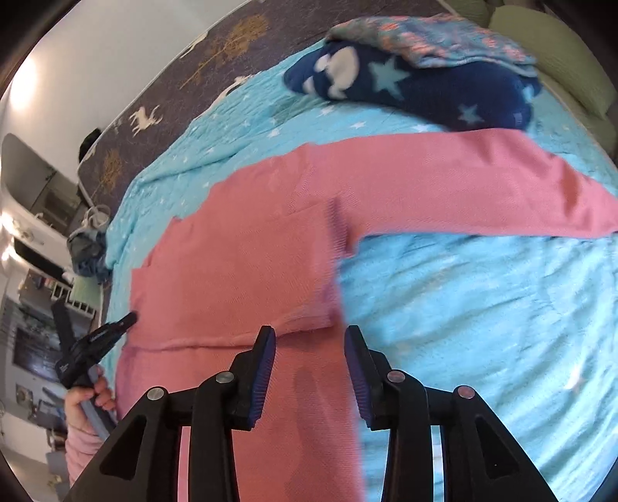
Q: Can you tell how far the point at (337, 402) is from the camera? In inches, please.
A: 4.4
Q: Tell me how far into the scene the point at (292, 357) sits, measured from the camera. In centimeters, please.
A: 14.0
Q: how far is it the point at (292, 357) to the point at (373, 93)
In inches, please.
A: 11.5
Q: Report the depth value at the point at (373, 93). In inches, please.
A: 8.7
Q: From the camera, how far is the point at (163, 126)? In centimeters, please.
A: 73.1
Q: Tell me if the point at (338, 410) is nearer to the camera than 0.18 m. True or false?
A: true
